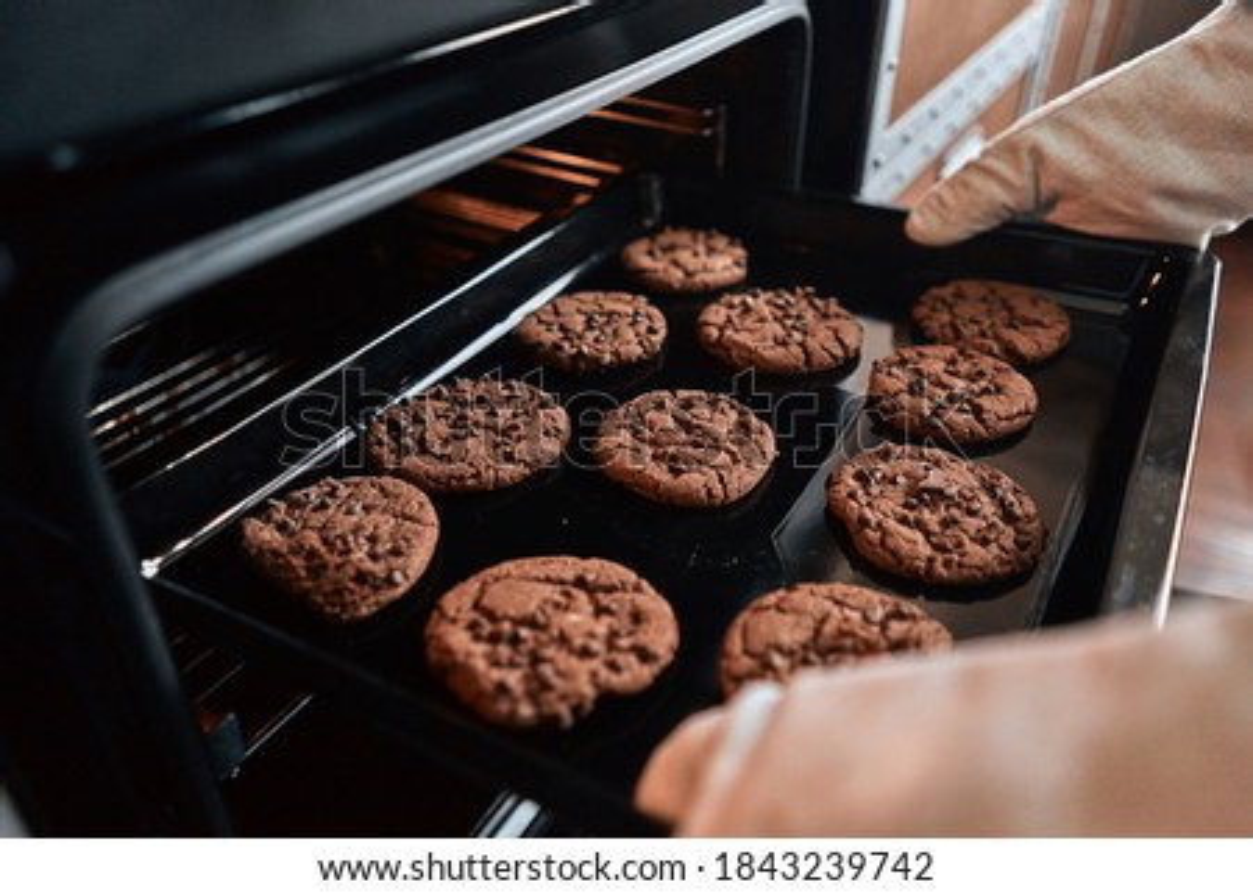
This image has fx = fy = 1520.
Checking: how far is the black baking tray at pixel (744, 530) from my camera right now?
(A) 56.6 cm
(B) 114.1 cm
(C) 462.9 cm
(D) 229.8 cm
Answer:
A
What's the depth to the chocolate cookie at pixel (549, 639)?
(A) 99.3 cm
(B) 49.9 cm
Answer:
B
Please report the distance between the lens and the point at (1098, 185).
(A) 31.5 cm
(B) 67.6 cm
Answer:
B
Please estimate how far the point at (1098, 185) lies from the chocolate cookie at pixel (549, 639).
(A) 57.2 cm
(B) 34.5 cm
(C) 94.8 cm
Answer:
B
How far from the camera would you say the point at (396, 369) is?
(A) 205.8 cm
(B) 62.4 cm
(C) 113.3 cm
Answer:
B
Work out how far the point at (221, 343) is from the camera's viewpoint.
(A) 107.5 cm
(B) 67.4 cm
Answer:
B
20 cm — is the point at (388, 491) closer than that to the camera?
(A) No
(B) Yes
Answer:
A
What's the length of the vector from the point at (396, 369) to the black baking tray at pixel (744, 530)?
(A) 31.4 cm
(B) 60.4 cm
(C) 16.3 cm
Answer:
C
